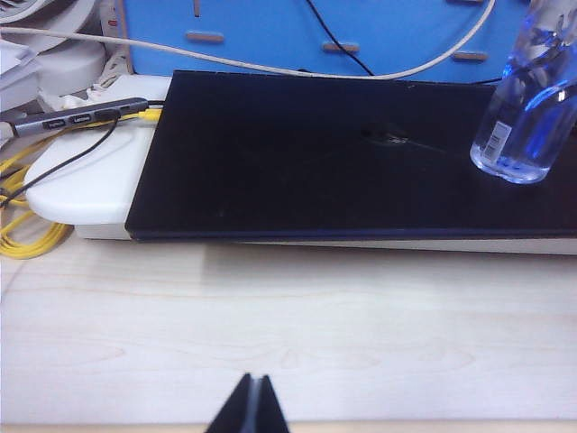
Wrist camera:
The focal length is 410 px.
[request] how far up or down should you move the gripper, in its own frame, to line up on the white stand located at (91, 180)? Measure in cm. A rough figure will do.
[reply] Shift 4 cm down.
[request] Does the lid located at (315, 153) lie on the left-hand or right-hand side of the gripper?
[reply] Right!
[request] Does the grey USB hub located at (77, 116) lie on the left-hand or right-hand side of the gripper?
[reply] Left!
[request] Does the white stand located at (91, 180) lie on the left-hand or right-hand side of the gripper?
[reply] Left!
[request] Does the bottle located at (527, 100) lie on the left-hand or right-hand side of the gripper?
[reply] Right!
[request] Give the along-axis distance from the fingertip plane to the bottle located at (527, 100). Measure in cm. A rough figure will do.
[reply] Around 21 cm to go.
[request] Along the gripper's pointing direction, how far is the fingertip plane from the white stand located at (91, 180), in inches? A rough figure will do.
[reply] 8 in from the fingertips.
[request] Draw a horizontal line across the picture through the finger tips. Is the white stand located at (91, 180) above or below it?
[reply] The white stand located at (91, 180) appears above the finger tips in the picture.
